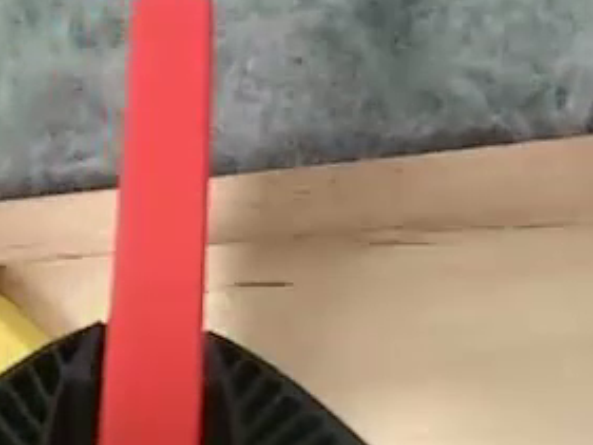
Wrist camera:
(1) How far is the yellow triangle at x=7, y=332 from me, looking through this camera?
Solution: It's 14.3 cm away.
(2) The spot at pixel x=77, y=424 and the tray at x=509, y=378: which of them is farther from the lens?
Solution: The tray at x=509, y=378 is the farther one.
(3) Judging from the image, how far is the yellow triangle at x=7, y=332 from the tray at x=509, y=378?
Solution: 7.4 cm or so.
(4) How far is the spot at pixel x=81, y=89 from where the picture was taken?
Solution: 15.0 cm or so.
